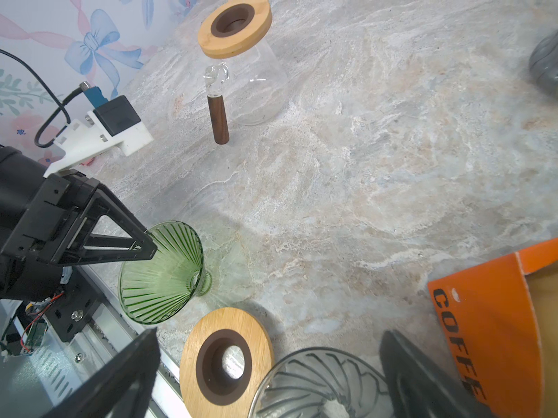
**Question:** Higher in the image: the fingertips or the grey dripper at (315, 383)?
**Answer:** the fingertips

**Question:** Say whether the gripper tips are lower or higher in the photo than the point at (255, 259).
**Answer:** lower

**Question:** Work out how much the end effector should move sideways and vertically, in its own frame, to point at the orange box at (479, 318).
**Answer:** right by 14.4 cm; down by 4.7 cm

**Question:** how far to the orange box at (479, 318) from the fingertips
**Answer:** 16.0 cm

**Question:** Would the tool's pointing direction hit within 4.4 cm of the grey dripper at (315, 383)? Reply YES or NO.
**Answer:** NO

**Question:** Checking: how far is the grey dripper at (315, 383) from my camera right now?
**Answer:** 16.5 cm

